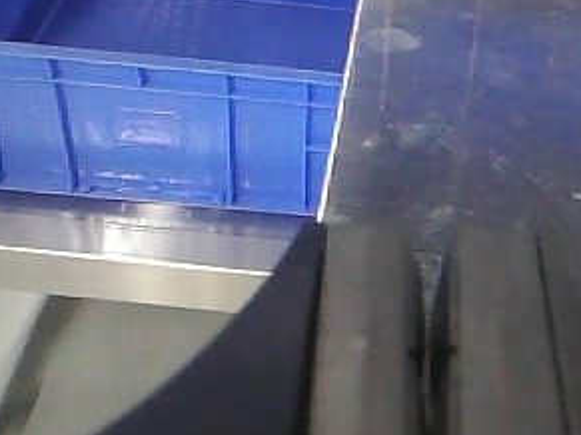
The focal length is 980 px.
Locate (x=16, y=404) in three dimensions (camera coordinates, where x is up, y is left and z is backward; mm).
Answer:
(-216, 321, -1270)

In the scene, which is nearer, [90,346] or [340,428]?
[340,428]

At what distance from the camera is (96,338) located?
4.355 feet

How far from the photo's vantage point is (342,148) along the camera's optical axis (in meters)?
0.383

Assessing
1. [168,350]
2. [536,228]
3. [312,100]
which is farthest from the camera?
[168,350]

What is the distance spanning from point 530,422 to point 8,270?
858 mm

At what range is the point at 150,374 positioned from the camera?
4.219ft

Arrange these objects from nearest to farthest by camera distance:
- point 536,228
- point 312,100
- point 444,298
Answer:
point 444,298
point 536,228
point 312,100

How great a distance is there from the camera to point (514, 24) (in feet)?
1.426

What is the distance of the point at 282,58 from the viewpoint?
1063 mm

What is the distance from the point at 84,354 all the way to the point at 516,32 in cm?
98.4

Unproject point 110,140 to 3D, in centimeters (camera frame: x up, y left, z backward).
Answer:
(6.7, 15.4, -87.2)

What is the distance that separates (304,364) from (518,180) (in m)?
0.290

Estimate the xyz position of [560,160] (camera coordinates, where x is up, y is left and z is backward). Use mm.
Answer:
(21, -104, -376)

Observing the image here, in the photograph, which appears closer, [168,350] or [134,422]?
[134,422]

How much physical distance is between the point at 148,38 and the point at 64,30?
91 millimetres

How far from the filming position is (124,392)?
1273 millimetres

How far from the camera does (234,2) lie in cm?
113.2

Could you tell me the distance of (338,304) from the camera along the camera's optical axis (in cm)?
10.3

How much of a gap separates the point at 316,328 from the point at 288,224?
0.800m

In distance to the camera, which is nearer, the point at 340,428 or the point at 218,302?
the point at 340,428

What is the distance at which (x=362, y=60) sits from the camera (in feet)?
1.372

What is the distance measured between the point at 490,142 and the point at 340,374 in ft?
0.987
